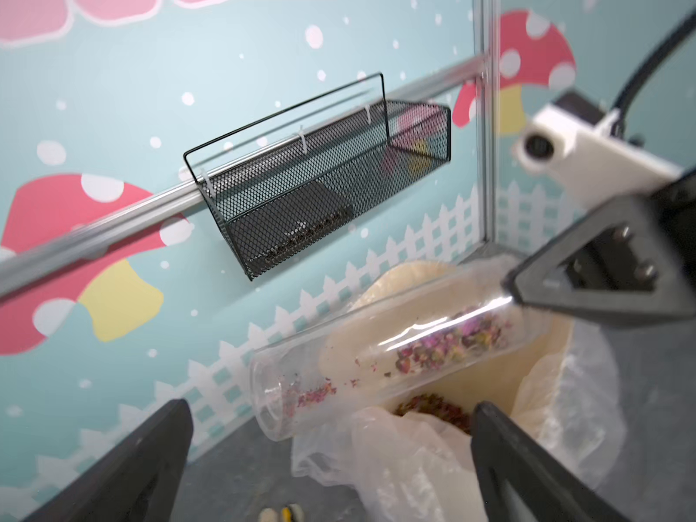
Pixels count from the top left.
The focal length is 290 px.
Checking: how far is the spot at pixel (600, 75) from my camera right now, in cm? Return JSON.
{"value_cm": 55}

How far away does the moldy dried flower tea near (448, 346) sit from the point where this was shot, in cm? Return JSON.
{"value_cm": 19}

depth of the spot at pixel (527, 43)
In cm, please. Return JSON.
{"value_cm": 61}

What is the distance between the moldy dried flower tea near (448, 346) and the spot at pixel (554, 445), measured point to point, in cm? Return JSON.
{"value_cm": 10}

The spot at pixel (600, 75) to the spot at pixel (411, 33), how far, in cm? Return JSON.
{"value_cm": 35}

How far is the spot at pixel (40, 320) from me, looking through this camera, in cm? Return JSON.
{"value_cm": 38}

